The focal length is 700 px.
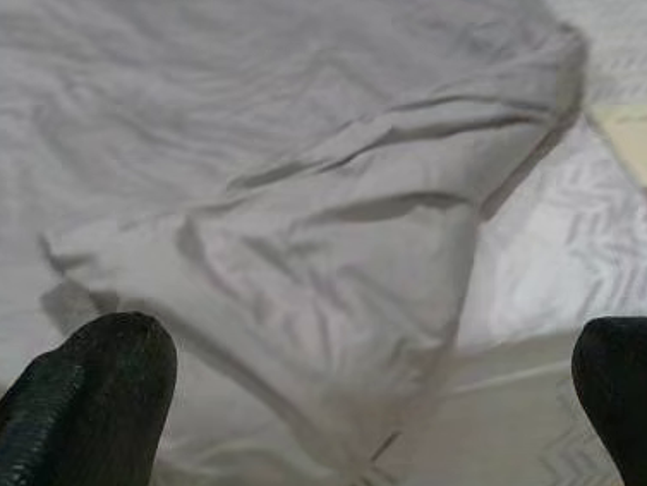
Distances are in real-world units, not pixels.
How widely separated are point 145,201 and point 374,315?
279 mm

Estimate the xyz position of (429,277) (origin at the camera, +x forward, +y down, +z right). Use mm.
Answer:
(501, 25, 77)

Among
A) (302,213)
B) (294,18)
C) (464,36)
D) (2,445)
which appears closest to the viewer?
(2,445)

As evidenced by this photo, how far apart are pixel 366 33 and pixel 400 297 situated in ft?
1.69

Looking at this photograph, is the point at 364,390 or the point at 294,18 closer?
the point at 364,390

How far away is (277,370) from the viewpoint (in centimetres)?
45.7

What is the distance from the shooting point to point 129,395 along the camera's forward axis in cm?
8.3

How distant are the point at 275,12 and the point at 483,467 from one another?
2.263ft

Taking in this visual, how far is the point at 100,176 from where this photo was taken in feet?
2.30

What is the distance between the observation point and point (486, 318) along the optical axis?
52.2 centimetres

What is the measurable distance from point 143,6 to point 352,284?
28.74 inches

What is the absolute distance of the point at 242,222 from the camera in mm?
533

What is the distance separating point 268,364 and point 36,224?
0.999ft

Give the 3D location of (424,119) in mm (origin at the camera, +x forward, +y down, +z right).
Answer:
(605, -105, 87)

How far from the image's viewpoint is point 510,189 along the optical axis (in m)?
0.62

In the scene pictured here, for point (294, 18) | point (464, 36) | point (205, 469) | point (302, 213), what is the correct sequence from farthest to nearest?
1. point (294, 18)
2. point (464, 36)
3. point (302, 213)
4. point (205, 469)

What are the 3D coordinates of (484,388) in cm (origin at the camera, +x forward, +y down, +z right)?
(53.0, 11.3, 12.5)

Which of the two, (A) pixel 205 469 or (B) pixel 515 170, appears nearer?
(A) pixel 205 469

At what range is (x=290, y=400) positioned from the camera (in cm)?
45.6

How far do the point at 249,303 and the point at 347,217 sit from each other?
10.1 cm

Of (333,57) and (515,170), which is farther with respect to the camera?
(333,57)

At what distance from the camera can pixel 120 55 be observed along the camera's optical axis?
3.042 ft

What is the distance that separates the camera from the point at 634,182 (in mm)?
616
